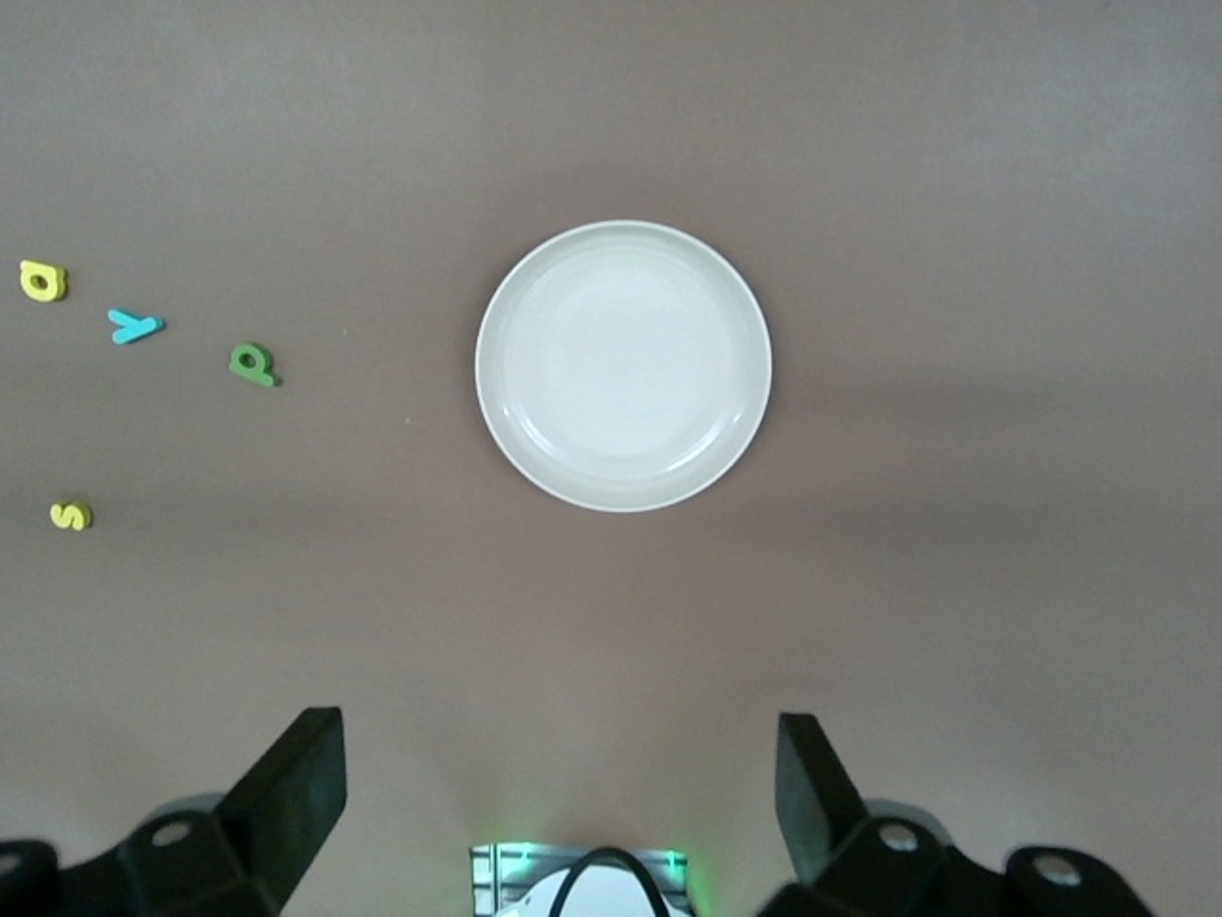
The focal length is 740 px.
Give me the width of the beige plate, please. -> About 0.199m.
